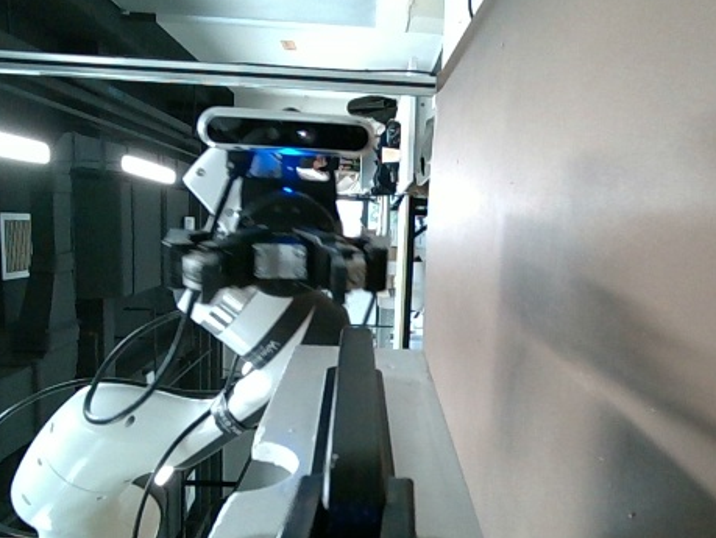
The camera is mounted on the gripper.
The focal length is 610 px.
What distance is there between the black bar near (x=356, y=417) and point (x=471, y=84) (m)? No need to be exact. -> 0.79 meters
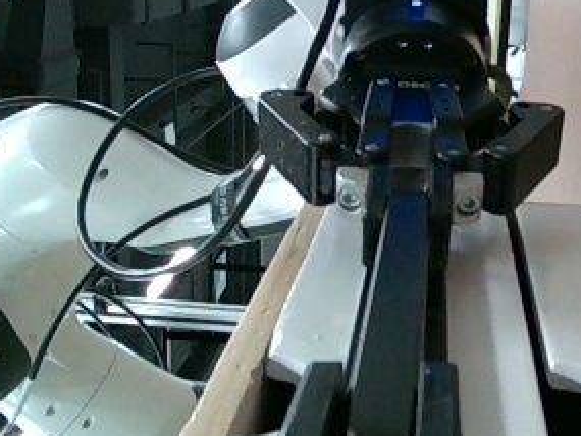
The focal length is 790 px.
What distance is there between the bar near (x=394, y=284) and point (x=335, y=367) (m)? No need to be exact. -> 0.04 meters
